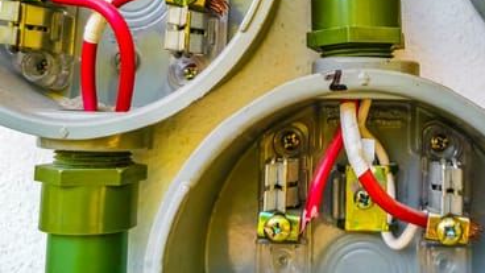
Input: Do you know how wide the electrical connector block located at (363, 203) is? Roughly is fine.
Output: 0.02 meters
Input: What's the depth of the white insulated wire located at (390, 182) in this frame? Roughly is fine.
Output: 0.47 meters
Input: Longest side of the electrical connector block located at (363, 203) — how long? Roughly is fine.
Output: 0.03 meters
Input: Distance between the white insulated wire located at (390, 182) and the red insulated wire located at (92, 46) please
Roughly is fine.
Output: 0.16 meters
